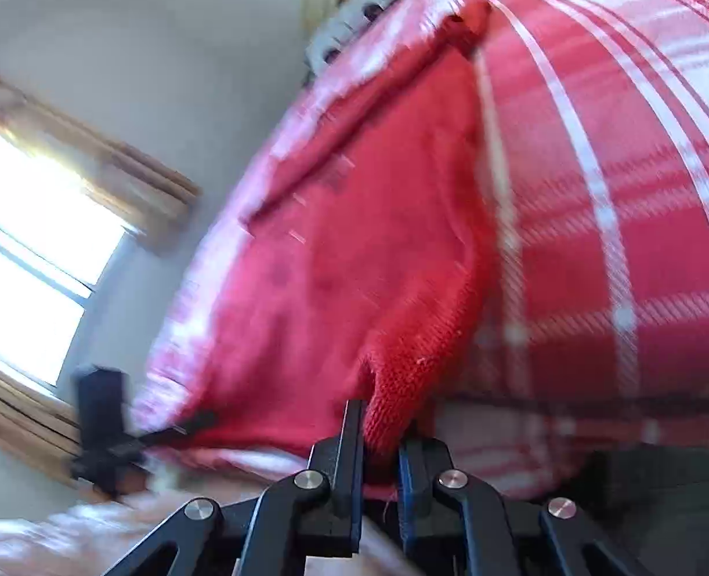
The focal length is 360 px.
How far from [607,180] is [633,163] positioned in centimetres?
1.4

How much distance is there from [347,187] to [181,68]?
2.367 meters

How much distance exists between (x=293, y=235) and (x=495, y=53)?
230 mm

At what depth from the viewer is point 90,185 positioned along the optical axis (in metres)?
1.351

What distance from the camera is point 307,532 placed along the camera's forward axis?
63 mm

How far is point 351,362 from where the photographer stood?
0.578ft

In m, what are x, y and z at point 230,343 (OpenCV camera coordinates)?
(-0.122, 0.052, 0.333)

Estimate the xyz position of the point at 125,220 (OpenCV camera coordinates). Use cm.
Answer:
(-112.5, -35.0, 147.0)

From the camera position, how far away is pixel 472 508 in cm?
6.4

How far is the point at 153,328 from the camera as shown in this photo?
5.049ft

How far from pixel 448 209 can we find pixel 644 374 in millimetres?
109

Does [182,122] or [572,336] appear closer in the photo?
[572,336]

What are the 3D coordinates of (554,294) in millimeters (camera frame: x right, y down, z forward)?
(72, 1, 114)

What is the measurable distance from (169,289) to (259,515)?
180.8 centimetres

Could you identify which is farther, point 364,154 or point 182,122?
point 182,122

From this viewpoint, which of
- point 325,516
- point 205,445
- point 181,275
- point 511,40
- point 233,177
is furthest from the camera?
point 233,177

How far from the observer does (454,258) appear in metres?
0.143

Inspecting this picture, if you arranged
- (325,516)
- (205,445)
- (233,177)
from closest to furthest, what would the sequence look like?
(325,516)
(205,445)
(233,177)

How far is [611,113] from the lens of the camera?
11.1 cm

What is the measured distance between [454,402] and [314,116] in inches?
28.06

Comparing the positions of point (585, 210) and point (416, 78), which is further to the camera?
point (416, 78)

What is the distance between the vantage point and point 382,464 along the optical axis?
0.312ft

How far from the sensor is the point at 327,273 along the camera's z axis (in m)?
0.225
